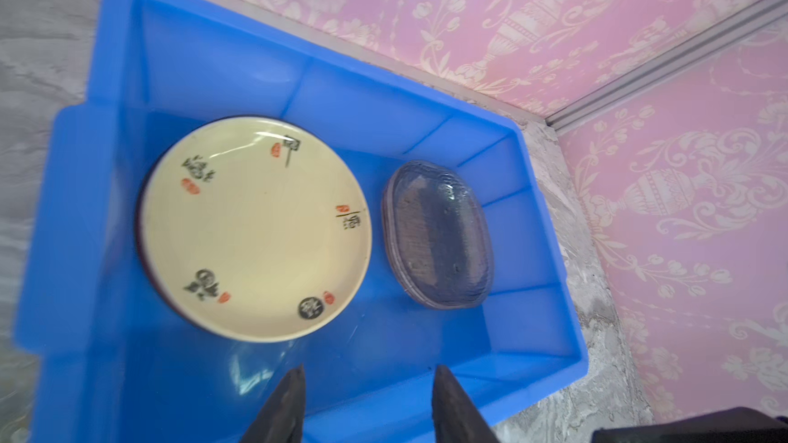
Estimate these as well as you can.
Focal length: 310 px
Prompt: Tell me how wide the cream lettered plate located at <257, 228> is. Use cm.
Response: 14.9 centimetres

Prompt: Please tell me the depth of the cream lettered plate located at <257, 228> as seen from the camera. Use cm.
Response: 22.0 centimetres

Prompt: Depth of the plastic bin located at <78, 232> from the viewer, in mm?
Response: 113 millimetres

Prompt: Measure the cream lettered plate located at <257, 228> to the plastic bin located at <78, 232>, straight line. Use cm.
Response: 11.0 centimetres

